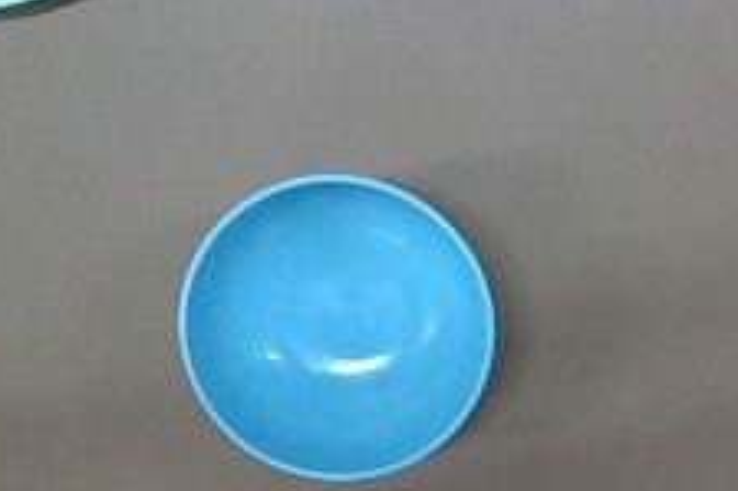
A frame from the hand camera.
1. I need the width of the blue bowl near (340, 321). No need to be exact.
136 millimetres.
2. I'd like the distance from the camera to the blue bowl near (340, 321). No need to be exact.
594 millimetres.
